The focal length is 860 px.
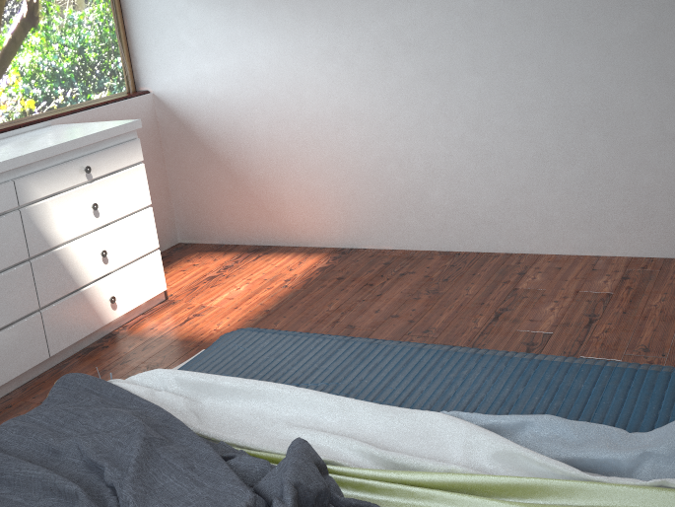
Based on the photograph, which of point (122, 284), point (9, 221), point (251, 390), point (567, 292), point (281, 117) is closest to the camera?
point (251, 390)

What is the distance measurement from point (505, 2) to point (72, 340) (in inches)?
92.9

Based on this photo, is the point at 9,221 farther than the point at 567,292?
No

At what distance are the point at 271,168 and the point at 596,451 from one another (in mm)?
3040

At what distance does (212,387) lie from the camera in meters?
2.26

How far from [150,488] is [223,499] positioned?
195 millimetres

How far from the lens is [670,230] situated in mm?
3757

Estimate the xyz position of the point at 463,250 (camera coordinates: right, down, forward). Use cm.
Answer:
(61, -2, 424)

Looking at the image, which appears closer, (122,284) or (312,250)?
(122,284)

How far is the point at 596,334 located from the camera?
10.4 feet

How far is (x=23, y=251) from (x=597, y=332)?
86.0 inches

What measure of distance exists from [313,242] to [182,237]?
2.94 feet

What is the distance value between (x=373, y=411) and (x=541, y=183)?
2.17m

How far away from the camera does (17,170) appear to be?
10.9 feet

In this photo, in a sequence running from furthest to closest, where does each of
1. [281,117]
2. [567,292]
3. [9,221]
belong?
[281,117] > [567,292] > [9,221]

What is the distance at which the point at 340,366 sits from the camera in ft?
8.18

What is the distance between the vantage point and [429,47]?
3.97 m

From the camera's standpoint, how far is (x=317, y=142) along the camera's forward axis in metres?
4.42

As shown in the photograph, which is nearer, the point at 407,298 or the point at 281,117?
the point at 407,298

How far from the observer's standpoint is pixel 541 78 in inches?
149

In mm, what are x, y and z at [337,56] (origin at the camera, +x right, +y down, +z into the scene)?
(2, -977, 4204)

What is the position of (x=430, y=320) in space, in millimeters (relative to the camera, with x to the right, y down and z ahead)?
(365, 256, 3507)

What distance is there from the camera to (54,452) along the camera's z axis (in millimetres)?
1978
